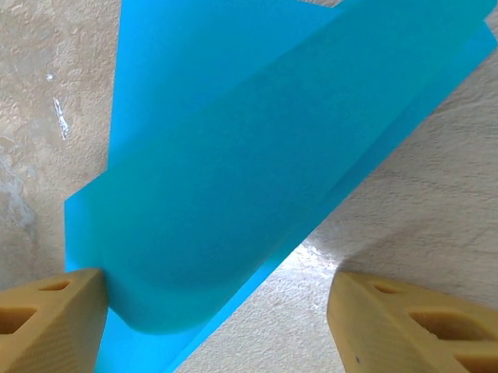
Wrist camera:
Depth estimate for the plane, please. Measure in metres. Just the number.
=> 0.082
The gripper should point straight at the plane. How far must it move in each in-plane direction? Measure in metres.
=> right 0.012, up 0.037
